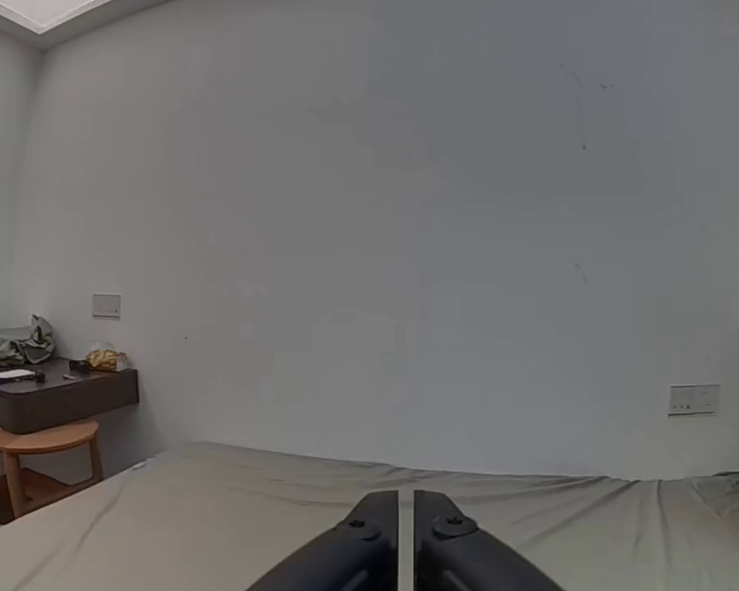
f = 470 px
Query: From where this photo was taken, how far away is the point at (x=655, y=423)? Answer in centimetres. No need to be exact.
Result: Estimated at 124 cm.
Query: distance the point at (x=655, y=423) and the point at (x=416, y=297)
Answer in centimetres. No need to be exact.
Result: 86 cm or so.
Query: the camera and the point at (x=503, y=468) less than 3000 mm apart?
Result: Yes
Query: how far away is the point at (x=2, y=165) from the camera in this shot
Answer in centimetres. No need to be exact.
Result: 192 cm, roughly.
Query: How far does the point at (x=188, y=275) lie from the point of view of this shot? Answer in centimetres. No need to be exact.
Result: I'd estimate 169 cm.
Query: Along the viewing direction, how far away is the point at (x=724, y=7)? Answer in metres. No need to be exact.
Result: It's 1.15 m away.
